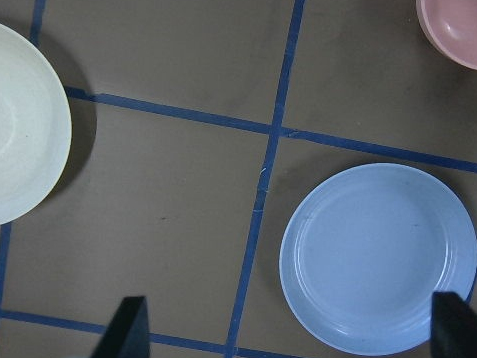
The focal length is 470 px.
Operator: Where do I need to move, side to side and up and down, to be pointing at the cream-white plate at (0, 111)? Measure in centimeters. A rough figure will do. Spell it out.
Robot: Twenty-six centimetres to the left, five centimetres up
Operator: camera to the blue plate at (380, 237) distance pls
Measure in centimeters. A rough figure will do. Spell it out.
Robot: Forty-nine centimetres
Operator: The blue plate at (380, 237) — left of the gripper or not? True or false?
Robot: False
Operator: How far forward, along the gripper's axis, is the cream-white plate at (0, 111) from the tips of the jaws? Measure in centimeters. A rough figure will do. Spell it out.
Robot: Thirty centimetres
